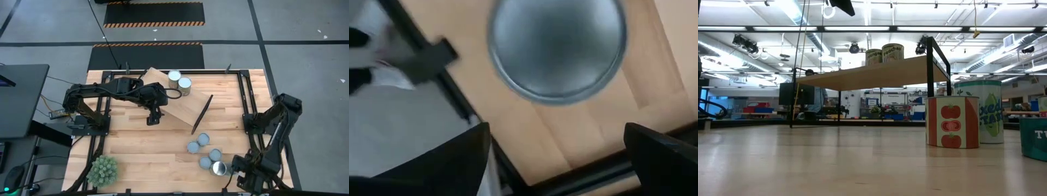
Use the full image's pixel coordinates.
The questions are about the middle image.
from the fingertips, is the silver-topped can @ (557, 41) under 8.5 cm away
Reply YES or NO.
YES.

